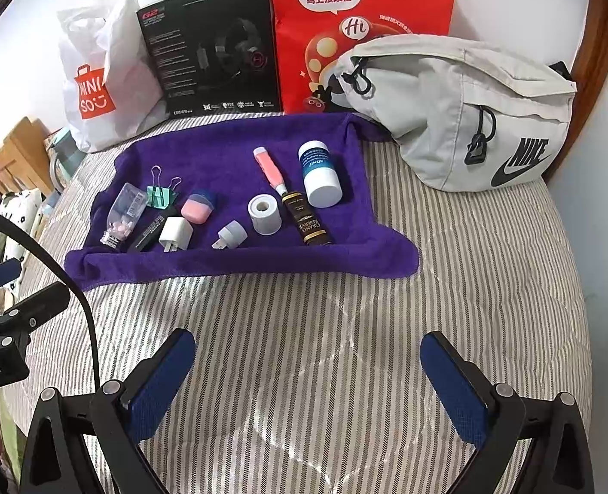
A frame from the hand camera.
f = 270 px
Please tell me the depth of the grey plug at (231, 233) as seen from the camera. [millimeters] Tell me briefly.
Somewhere near 249 millimetres.
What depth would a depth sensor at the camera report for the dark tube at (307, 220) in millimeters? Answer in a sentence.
It's 262 millimetres away.
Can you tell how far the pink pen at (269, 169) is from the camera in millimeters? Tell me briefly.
299 millimetres from the camera.
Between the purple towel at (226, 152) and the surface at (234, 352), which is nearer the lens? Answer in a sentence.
The surface at (234, 352) is in front.
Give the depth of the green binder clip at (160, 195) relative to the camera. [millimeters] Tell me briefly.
Somewhere near 286 millimetres.
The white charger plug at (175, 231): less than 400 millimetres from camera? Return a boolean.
true
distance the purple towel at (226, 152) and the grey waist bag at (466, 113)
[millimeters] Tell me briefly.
Around 300 millimetres.
